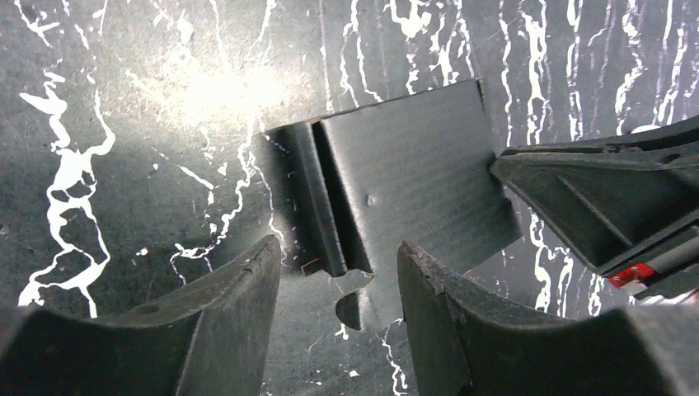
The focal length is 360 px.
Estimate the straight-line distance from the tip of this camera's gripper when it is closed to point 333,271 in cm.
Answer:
3.7

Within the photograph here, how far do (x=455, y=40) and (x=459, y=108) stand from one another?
6.3 centimetres

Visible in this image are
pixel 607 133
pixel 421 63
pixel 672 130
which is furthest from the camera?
pixel 607 133

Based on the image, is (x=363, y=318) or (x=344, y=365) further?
(x=344, y=365)

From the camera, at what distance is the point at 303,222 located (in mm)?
201

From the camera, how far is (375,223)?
0.579 ft

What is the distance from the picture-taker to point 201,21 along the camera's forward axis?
0.527ft

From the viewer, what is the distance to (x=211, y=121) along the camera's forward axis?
16.9cm

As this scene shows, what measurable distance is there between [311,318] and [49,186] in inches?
5.66

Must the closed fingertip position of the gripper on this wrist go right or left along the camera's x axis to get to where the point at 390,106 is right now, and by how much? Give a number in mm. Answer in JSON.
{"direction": "right", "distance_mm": 27}

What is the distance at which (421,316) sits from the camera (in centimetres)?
10.3

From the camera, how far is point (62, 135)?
14.1 centimetres

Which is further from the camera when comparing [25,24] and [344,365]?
[344,365]

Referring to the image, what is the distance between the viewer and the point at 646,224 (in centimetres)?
17.4

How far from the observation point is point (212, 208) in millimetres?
175

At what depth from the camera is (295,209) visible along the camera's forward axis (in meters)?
0.197

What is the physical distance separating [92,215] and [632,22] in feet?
1.602

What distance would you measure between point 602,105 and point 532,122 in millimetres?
118

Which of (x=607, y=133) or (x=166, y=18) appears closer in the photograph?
(x=166, y=18)

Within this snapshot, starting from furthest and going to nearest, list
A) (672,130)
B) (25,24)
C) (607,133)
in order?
(607,133) → (672,130) → (25,24)

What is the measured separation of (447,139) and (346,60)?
7.2 cm

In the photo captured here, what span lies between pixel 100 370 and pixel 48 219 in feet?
0.437

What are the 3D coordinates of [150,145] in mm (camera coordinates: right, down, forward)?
(-86, -25, 157)

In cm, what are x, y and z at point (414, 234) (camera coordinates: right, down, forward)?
(3.8, 1.8, 19.0)

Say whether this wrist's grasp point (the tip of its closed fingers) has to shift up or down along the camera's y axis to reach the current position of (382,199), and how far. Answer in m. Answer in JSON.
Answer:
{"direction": "up", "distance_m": 0.019}

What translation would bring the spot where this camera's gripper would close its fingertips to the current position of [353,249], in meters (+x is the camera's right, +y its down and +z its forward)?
(0.007, 0.006, 0.027)

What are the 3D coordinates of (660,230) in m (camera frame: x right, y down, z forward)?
(0.148, 0.014, 0.165)
